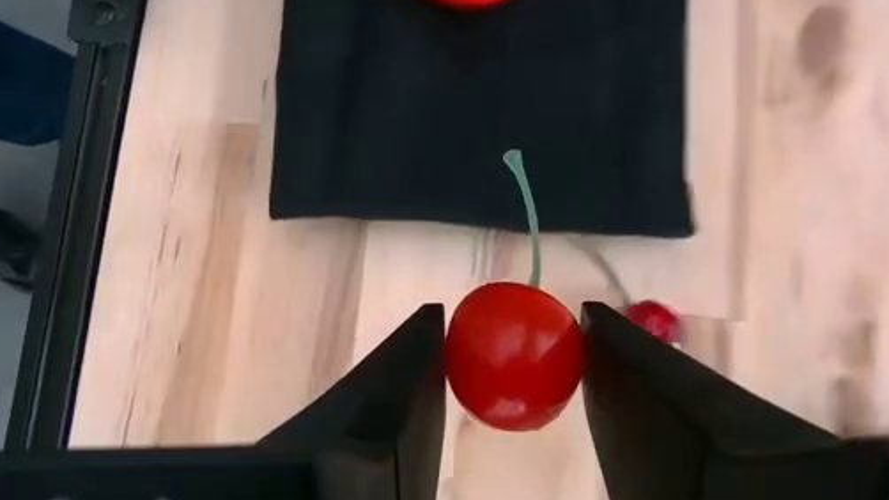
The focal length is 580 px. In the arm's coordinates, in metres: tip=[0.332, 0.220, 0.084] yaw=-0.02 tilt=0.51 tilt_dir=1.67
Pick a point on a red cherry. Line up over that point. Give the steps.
Red cherry: at (514, 357)
Where the gripper would land: (520, 329)
Offset right in the image ≈ -0.002 m
Offset up in the image ≈ -0.004 m
Image right, in the arm's axes = (cos(yaw), sin(yaw)) = (cos(-0.02), sin(-0.02)) = (1.000, -0.020)
Image up, in the arm's axes = (-sin(yaw), cos(yaw)) = (0.020, 1.000)
Move = offset right × image right + offset up × image up = -0.002 × (1.000, -0.020) + (-0.004) × (0.020, 1.000) = (-0.002, -0.004) m
Goal = tip + move = (0.332, 0.220) + (-0.002, -0.004) = (0.330, 0.216) m
Distance to move = √((-0.002)² + (-0.004)²) = 0.004 m
Lined up already (within 0.02 m)? 0.004 < 0.02, so yes
